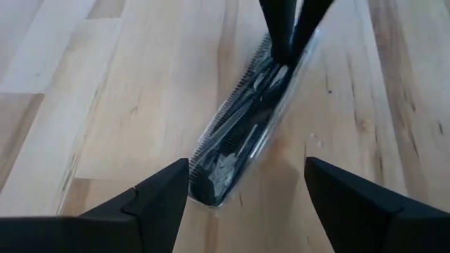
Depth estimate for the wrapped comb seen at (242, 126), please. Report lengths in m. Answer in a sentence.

The camera sees the wrapped comb seen at (242, 126) at a depth of 0.123 m.

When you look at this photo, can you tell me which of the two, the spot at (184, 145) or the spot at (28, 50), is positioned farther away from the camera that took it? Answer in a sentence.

Measured from the camera, the farther of the spot at (184, 145) and the spot at (28, 50) is the spot at (28, 50).

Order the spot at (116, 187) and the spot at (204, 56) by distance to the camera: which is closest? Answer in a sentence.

Of the spot at (116, 187) and the spot at (204, 56), the lower depth value goes to the spot at (116, 187).

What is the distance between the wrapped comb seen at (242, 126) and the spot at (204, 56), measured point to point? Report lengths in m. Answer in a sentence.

The estimated distance from the spot at (204, 56) to the wrapped comb seen at (242, 126) is 0.058 m.

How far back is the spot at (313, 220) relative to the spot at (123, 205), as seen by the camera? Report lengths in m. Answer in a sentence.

Subtracting the depth of the spot at (123, 205) from that of the spot at (313, 220) gives 0.040 m.

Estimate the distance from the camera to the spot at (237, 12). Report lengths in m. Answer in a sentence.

Measured from the camera, the spot at (237, 12) is 0.162 m away.

